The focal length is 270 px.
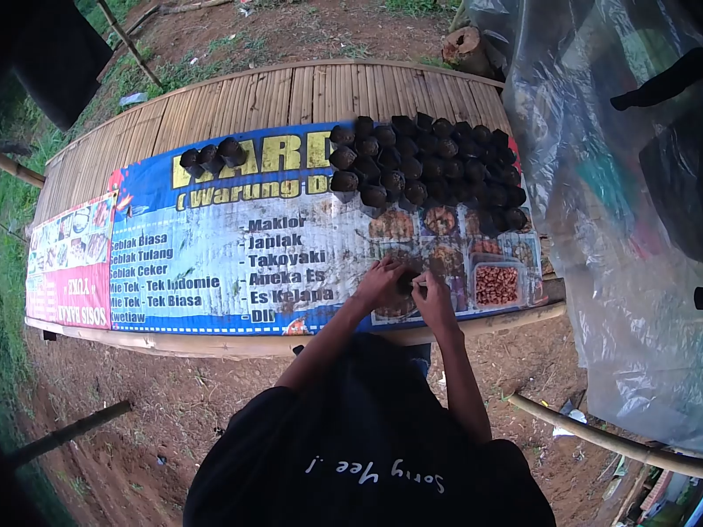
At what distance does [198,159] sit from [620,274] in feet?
4.756

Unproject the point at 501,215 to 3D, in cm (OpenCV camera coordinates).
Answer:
(39.3, -13.0, 62.7)

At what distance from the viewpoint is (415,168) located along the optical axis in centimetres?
61.5

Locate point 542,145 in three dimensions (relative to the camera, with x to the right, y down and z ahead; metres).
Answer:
(0.709, -0.452, 0.754)

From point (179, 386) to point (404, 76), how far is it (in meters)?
1.989

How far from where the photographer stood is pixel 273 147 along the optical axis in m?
0.675

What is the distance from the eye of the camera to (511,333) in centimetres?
143.8

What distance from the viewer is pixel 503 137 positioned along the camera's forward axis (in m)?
0.630

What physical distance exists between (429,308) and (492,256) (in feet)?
1.037

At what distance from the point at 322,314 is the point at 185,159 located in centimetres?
56.7

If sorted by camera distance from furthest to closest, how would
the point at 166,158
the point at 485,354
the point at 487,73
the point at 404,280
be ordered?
1. the point at 485,354
2. the point at 487,73
3. the point at 166,158
4. the point at 404,280

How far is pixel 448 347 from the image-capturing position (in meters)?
0.456

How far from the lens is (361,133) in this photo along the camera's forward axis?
0.628 meters

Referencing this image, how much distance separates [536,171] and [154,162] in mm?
1394

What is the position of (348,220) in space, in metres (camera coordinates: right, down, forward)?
(-0.009, -0.106, 0.659)

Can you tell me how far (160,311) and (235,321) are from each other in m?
0.250

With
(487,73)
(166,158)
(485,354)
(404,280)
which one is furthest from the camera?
(485,354)

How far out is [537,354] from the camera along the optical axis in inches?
55.92

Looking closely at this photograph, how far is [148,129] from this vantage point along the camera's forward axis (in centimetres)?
68.5

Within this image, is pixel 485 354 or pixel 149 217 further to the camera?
pixel 485 354

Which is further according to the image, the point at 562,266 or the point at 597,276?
the point at 562,266

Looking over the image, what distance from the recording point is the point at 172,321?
2.019ft
